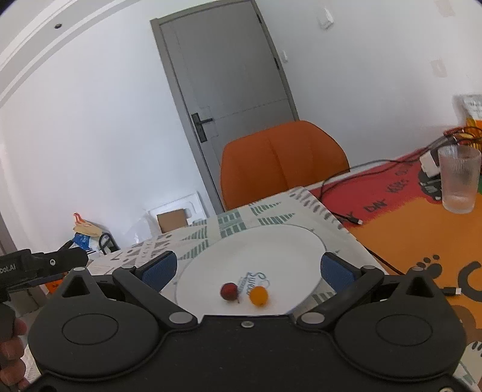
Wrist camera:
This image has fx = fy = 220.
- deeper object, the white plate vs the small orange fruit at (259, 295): the white plate
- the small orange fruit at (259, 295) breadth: 22 mm
